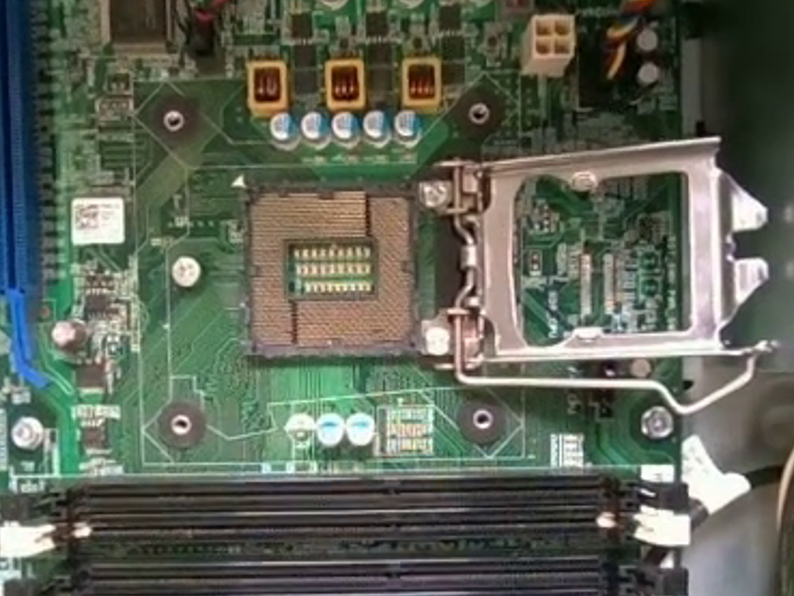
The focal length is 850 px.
For a two-finger grasp, how wide is the open processor socket in cm? Tell me briefly.

I'd say 4.0 centimeters.

